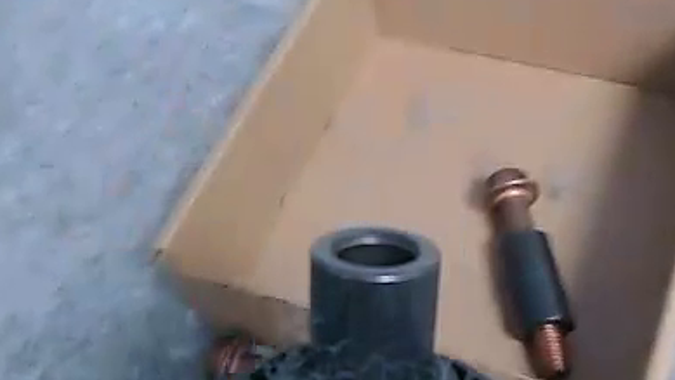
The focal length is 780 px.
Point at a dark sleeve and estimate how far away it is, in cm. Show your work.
Pixel: (377, 276)
Opposite edges: (312, 289), (438, 297)
Size in pixels = sqrt((438 - 312)**2 + (297 - 289)**2) = 126 px
True size ~ 1.8 cm
Depth = focal length * true size / size in pixels = 780 * 1.8 / 126 = 11.1 cm
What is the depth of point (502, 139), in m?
0.31
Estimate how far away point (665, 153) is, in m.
0.29
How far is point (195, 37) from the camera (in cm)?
36.4
